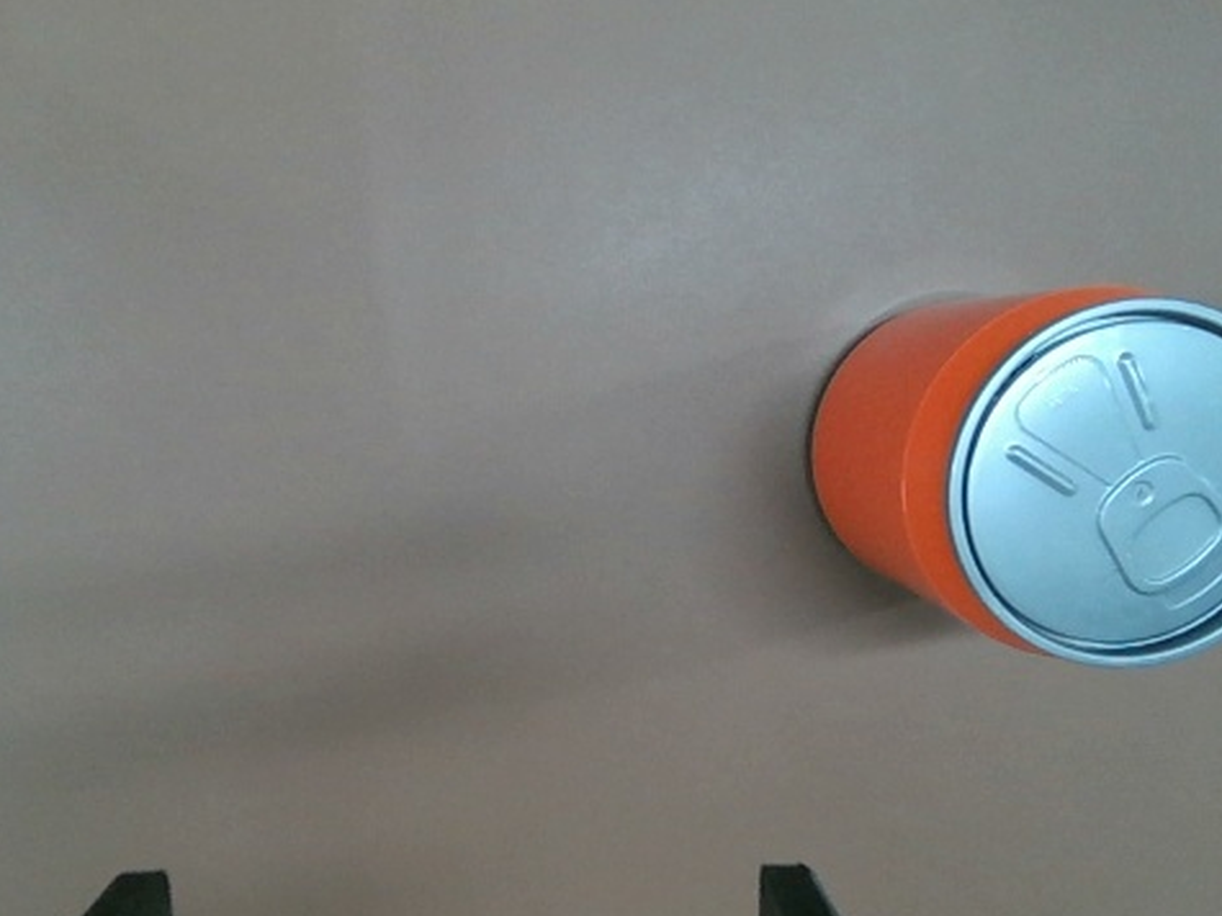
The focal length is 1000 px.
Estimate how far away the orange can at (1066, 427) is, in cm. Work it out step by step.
Real size ≈ 16.7 cm
Opposite edges: (1066, 289), (1066, 657)
Apparent size = 657 - 289 = 368 px
Distance from the camera = focal length * real size / apparent size = 1000 * 16.7 / 368 = 45.4 cm
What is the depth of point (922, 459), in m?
0.466
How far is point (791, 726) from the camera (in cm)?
67.3
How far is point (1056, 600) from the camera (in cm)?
44.9
